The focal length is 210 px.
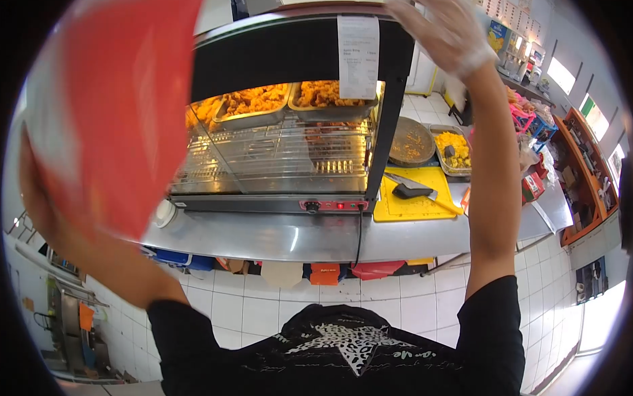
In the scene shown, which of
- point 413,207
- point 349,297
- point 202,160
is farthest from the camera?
point 349,297

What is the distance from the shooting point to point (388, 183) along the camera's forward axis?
804 millimetres

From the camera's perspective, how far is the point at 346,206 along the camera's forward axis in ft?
2.338

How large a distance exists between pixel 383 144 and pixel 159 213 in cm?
102.4

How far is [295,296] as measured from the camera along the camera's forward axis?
139.4cm

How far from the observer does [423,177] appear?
0.804 metres

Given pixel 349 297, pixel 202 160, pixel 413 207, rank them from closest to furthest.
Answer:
pixel 413 207
pixel 202 160
pixel 349 297

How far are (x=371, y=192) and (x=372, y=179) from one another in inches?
2.33

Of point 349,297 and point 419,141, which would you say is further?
point 349,297

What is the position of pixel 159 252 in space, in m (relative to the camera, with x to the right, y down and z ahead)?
(-1.097, 0.370, 1.101)

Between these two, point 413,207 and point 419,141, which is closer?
point 413,207

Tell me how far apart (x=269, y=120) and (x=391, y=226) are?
55.6 centimetres

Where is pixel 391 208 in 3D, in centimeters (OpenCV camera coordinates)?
(28.6, 4.1, 74.9)

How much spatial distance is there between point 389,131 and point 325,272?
1.042 metres

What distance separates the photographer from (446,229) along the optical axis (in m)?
0.703

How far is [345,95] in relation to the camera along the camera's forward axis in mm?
293

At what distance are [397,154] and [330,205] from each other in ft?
1.233

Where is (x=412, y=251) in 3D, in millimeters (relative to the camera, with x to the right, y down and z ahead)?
(368, 205, 717)

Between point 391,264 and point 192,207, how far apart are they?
3.419ft

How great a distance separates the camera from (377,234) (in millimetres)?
749

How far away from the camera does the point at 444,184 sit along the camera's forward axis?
764 mm

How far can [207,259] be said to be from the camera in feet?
4.329
